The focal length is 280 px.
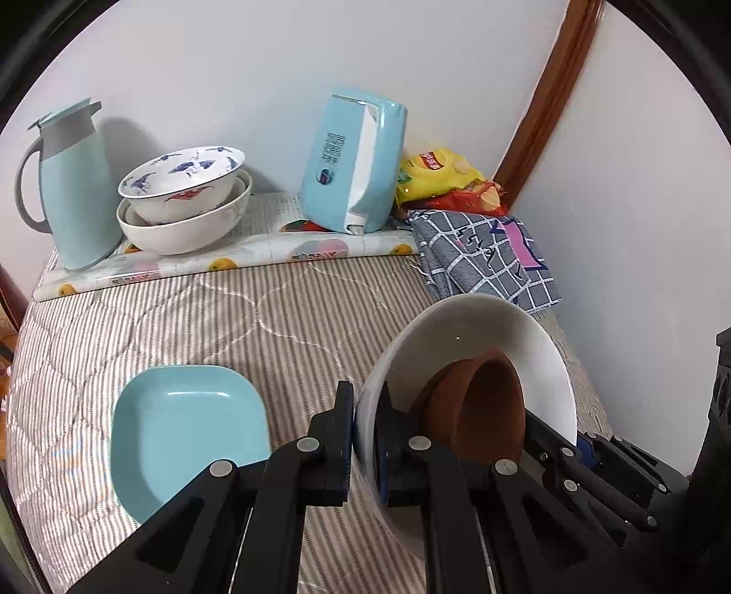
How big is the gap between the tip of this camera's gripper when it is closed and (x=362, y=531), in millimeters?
164

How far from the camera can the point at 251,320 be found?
293 millimetres

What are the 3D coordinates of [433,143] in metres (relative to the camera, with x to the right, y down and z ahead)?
(0.149, -0.357, 0.483)

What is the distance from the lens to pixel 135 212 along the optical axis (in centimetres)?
25.1

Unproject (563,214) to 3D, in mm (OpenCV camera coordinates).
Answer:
(459, -234, 483)

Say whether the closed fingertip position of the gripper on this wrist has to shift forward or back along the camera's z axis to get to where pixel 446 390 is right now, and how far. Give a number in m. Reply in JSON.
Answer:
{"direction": "back", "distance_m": 0.033}

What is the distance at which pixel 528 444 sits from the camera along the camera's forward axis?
117 millimetres

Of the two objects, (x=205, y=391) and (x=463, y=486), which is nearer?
(x=463, y=486)

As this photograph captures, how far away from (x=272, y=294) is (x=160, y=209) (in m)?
0.174

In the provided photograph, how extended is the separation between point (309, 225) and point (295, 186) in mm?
123

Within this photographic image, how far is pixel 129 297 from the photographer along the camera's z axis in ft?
0.861

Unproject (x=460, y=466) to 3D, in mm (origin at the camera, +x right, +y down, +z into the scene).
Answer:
(28, 42, 67)

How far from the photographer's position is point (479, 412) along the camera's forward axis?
0.422 feet

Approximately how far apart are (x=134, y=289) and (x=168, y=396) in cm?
16.8

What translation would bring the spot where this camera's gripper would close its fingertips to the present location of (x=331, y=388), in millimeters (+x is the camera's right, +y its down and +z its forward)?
(-29, 36, 141)

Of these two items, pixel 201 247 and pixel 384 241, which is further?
pixel 384 241

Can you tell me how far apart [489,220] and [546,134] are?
0.350 meters

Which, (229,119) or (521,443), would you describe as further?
(229,119)

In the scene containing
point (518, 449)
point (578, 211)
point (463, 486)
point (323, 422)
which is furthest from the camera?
point (578, 211)

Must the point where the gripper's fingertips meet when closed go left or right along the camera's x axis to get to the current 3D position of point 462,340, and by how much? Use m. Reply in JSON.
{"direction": "right", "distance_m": 0.049}

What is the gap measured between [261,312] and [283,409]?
4.50 inches

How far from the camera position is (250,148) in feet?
1.241

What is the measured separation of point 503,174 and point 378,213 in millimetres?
430

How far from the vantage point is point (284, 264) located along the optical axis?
13.84 inches

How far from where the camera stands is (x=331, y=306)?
1.084 ft

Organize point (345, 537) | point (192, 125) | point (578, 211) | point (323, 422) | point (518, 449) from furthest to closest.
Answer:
1. point (578, 211)
2. point (192, 125)
3. point (345, 537)
4. point (518, 449)
5. point (323, 422)

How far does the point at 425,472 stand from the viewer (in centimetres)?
6.8
